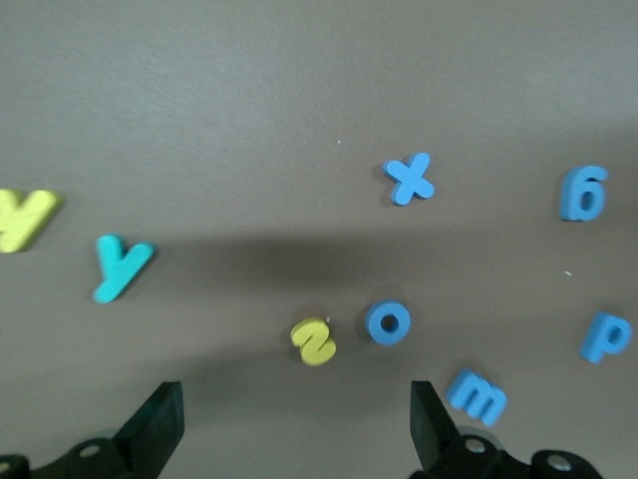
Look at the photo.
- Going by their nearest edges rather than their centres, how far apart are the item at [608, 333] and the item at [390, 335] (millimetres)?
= 130
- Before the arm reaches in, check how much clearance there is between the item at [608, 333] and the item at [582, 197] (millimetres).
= 65
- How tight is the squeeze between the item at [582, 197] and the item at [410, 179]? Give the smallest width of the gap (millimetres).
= 88
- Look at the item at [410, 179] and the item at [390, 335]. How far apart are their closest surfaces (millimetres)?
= 54
